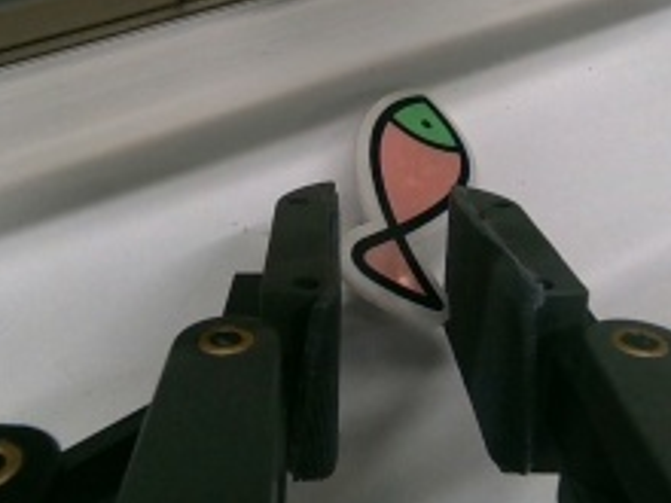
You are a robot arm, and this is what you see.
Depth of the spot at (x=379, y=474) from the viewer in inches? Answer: roughly 4 inches
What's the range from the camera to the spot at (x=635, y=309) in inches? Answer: roughly 5 inches
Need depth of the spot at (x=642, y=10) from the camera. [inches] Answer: roughly 6 inches
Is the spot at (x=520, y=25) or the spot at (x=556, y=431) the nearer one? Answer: the spot at (x=556, y=431)
